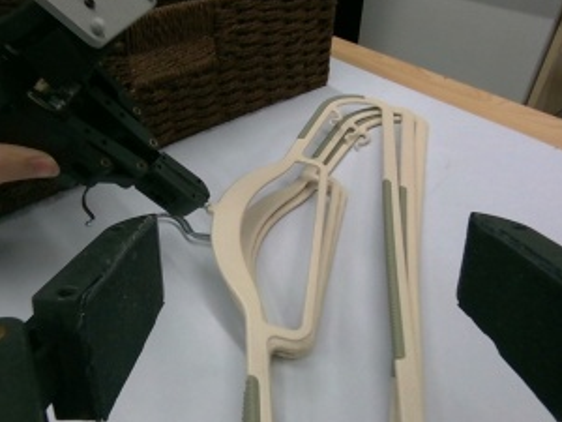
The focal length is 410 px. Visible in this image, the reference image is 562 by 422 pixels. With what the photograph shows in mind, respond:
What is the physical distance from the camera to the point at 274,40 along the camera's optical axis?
0.392 m

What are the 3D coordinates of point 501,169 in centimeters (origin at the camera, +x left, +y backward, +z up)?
(-18.7, -34.8, 3.5)

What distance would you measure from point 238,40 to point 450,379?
0.315m

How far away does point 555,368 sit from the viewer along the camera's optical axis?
74 millimetres

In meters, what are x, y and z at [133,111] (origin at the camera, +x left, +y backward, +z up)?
(0.090, -0.247, 0.061)

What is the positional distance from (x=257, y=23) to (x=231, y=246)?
0.223m

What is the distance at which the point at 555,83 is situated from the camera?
4.430ft

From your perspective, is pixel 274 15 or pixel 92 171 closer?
pixel 92 171

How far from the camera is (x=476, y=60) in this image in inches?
54.13

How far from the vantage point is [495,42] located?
51.47 inches

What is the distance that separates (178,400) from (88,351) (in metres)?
0.167

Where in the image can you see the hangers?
(319,269)

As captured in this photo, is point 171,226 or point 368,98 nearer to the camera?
point 171,226

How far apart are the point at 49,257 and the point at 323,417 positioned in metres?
0.218

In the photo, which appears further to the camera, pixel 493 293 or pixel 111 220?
pixel 111 220

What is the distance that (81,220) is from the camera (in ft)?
1.042

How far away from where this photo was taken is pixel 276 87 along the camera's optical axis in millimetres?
429

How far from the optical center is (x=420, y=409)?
0.667ft
